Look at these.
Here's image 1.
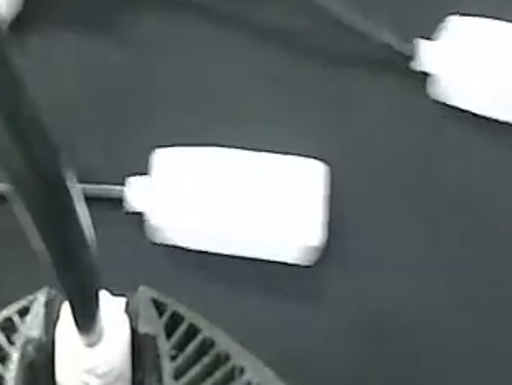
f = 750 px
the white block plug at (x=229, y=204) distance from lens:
22.7 cm
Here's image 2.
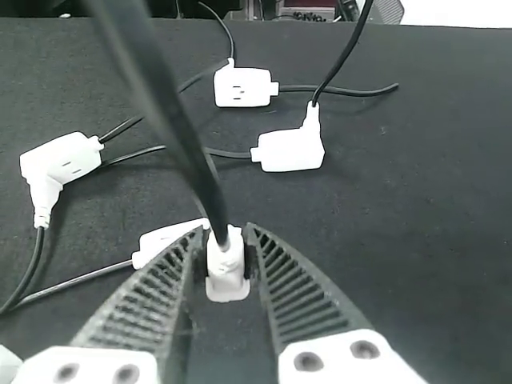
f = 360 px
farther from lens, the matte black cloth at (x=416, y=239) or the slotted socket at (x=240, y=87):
the slotted socket
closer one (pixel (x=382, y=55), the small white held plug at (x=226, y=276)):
the small white held plug at (x=226, y=276)
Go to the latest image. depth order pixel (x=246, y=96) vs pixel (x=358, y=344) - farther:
pixel (x=246, y=96)
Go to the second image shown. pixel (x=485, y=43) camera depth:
39.3 cm
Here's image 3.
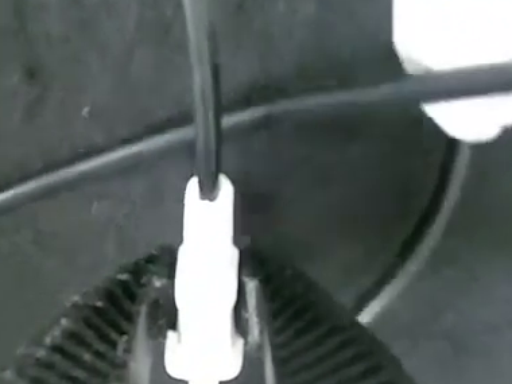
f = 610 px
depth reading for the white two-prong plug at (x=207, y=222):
11.4 cm
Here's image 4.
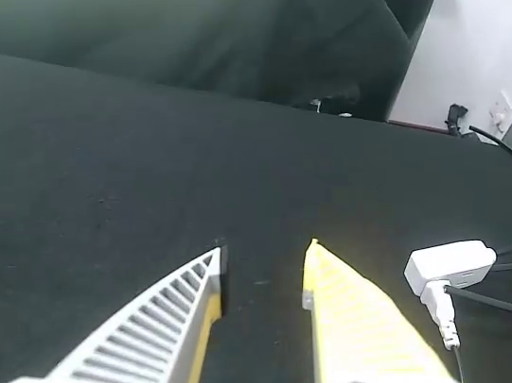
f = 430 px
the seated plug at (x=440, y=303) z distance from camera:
26.4 cm
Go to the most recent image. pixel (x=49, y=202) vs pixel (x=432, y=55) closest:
pixel (x=49, y=202)
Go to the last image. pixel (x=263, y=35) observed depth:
45.3 cm
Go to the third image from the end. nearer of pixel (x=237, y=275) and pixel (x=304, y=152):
pixel (x=237, y=275)
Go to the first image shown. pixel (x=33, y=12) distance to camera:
26.2 cm
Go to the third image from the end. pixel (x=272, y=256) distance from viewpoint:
11.3 cm
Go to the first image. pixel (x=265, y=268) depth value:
24.3 cm
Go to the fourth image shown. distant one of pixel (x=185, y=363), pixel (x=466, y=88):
pixel (x=466, y=88)
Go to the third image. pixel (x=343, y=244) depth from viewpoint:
13.8 cm
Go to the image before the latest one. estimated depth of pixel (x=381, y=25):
10.9 cm
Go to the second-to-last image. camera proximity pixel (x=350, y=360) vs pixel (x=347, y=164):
pixel (x=350, y=360)
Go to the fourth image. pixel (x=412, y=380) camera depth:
7.7 cm
